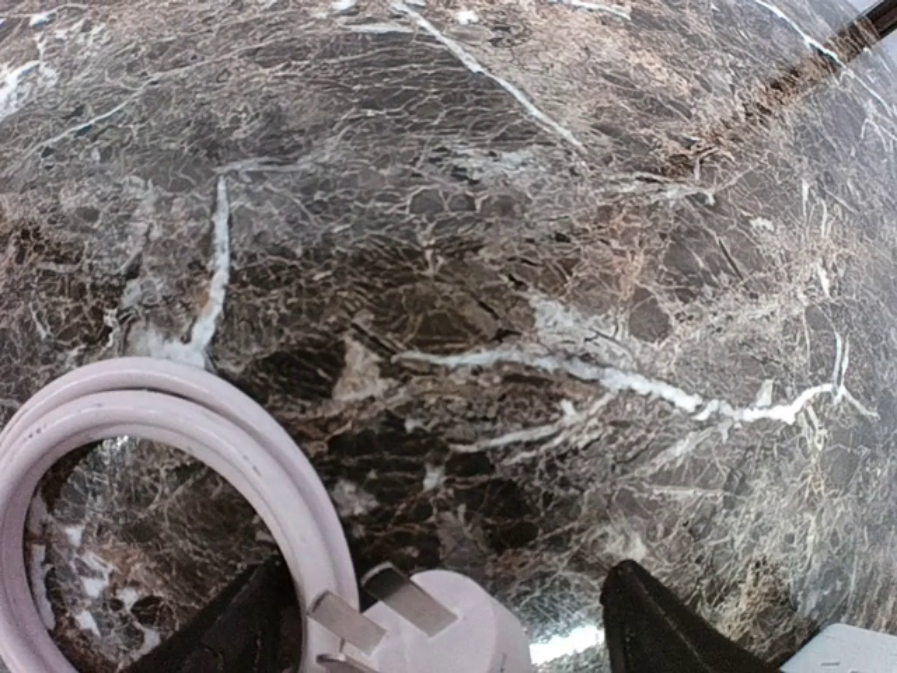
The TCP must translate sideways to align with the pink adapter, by 3 millimetres left.
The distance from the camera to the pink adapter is 77 millimetres.
